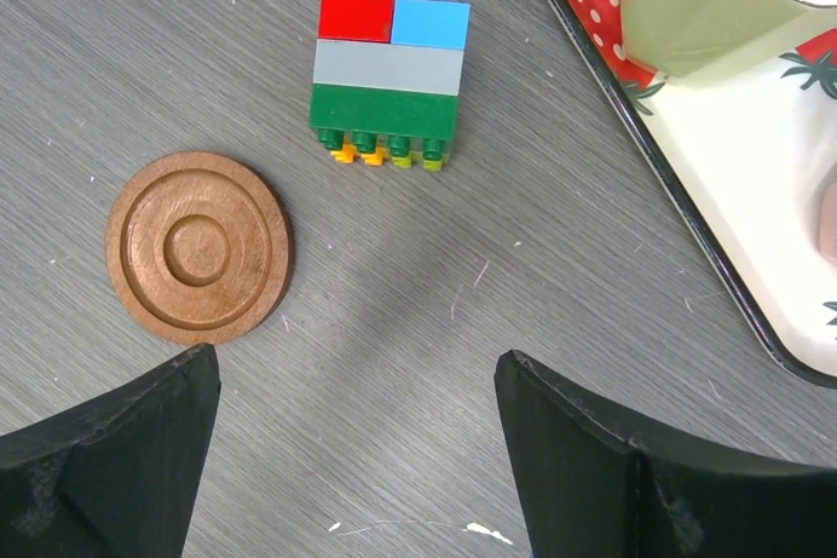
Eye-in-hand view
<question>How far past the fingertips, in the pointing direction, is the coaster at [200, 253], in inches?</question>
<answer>That'd be 5.1 inches.</answer>
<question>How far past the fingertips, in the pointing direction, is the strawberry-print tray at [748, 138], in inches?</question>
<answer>That'd be 5.9 inches.</answer>
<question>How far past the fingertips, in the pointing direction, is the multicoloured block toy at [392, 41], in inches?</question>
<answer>That'd be 5.7 inches.</answer>
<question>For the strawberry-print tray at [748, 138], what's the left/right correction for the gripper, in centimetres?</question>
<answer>19.9 centimetres right to line up with the strawberry-print tray at [748, 138].</answer>
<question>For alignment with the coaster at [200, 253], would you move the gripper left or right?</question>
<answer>Left, as far as I can tell.</answer>
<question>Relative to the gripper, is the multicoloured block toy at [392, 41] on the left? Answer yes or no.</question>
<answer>no</answer>
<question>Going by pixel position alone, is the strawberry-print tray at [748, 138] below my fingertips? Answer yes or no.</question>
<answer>No.</answer>
